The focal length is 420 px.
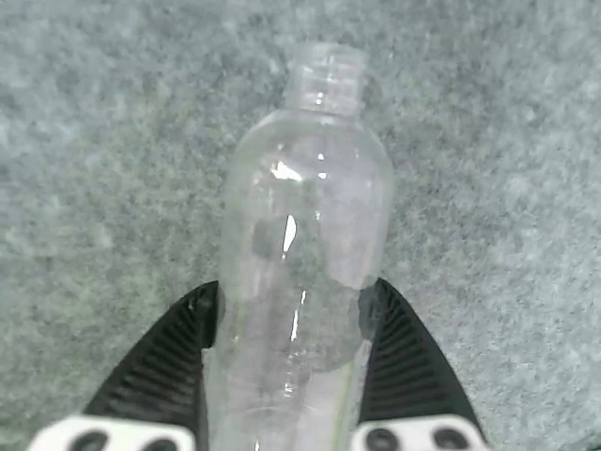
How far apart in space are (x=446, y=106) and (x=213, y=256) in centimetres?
8.6

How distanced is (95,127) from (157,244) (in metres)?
0.04

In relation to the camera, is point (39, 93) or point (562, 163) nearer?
point (39, 93)

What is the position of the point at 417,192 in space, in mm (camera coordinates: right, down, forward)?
(36, -11, 140)

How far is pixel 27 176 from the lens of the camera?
114 mm

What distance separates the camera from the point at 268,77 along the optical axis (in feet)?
0.40

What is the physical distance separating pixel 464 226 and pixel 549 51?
0.06m

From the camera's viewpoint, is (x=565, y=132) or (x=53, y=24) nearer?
(x=53, y=24)

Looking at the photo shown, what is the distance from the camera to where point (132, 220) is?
0.12m

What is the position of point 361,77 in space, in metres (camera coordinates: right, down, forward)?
(0.015, -0.044, 0.125)

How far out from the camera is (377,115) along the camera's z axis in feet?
0.43

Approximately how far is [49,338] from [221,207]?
0.07 meters

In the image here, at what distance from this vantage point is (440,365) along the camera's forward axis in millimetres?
93

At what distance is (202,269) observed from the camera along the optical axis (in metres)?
0.13

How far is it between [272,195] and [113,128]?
47 millimetres

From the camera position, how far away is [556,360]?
6.77 inches

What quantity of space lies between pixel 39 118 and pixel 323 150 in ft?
0.25

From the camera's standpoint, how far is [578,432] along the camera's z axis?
7.34 inches

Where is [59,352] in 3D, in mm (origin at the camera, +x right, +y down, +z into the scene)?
(-75, 38, 128)

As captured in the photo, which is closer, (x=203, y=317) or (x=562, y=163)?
(x=203, y=317)

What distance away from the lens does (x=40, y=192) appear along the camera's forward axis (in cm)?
11.6
